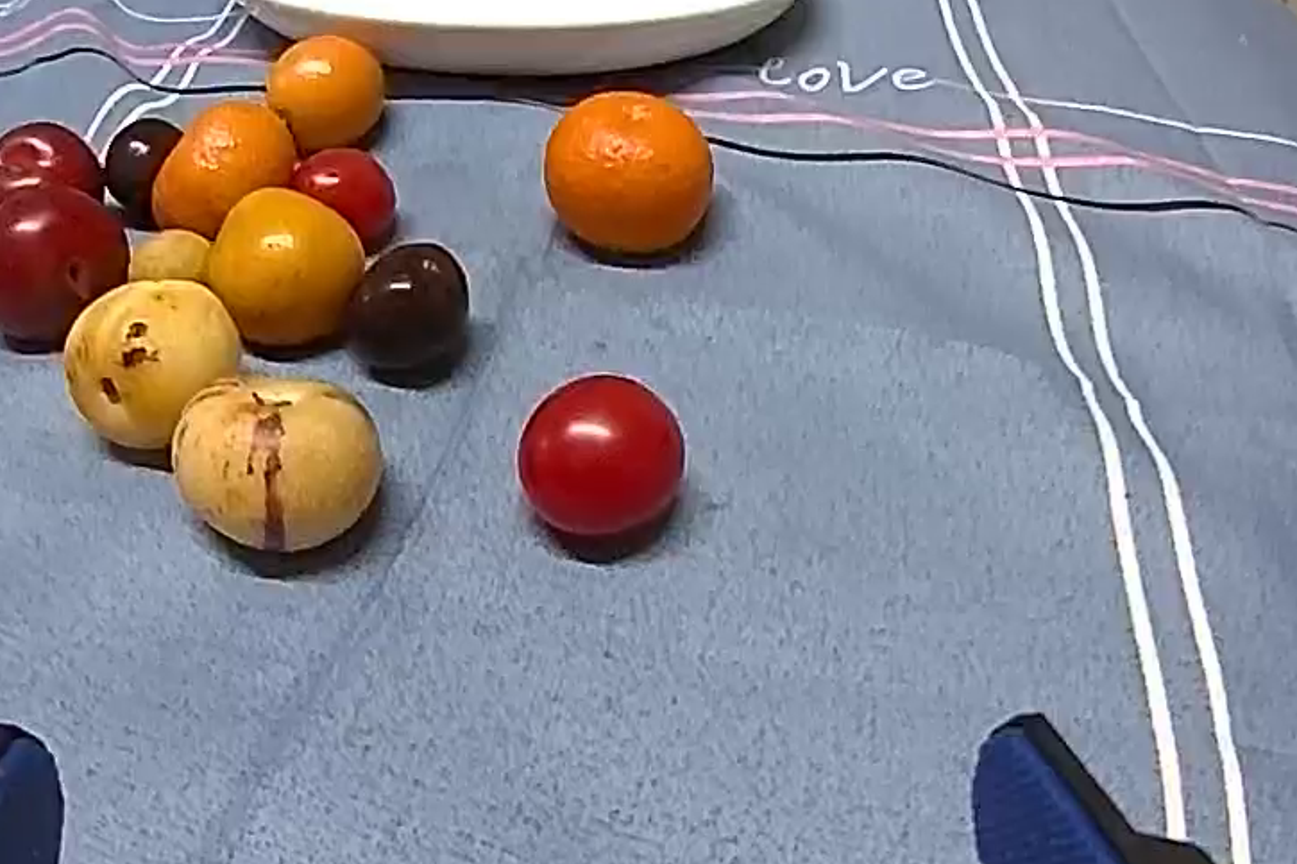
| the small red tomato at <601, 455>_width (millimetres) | 31 |
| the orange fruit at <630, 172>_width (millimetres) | 44 |
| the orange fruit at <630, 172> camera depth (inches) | 10.9 |
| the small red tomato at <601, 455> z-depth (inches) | 8.0 |
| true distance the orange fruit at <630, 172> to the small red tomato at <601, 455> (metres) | 0.101 |
